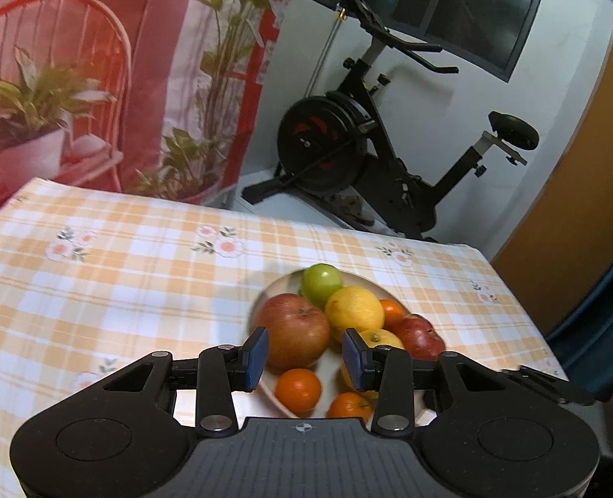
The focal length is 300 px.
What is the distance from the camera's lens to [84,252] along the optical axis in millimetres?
274

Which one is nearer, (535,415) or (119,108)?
(535,415)

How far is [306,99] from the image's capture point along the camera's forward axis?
1.260 meters

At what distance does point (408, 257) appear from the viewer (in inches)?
18.65

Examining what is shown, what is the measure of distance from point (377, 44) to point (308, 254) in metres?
1.071

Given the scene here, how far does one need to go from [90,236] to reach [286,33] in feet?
4.238

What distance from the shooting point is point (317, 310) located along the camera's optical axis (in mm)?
246

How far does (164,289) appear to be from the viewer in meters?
0.281

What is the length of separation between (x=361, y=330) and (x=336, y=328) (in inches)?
0.89

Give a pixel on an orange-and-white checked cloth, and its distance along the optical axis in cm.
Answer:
[109,280], 26.1 cm

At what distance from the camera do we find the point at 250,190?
4.471ft

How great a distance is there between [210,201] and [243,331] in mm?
758

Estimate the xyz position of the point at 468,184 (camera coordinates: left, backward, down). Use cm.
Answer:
(-76.2, -124.7, -31.3)

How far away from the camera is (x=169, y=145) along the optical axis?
0.659 metres

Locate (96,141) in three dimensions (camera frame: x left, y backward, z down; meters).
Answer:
(0.406, -0.453, -0.214)

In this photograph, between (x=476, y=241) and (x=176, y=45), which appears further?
(x=476, y=241)

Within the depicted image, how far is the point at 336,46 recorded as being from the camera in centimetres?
135.1

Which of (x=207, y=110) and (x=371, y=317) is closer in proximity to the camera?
(x=371, y=317)
